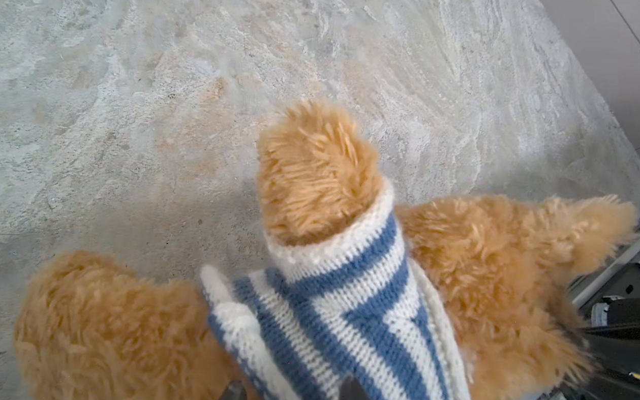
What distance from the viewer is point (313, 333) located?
104 millimetres

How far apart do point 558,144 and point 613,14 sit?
25.1cm

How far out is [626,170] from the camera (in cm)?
52.0

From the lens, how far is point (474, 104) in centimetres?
43.8

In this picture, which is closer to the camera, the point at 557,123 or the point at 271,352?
the point at 271,352

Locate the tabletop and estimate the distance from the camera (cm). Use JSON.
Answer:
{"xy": [32, 34], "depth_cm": 25.7}

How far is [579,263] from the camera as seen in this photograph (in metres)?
0.147

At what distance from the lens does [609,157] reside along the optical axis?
1.687ft

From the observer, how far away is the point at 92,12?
282 millimetres

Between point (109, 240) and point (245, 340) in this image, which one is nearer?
point (245, 340)

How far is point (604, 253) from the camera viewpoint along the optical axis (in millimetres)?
148

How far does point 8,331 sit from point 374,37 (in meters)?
0.419

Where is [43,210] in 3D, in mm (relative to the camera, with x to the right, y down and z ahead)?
(-197, 7, 226)

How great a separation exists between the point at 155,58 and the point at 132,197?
12.3 centimetres

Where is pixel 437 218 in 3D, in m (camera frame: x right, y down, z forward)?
(0.052, 0.008, 0.159)

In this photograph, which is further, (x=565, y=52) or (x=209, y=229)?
(x=565, y=52)

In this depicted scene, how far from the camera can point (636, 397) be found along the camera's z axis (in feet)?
0.424

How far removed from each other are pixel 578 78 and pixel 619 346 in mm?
543
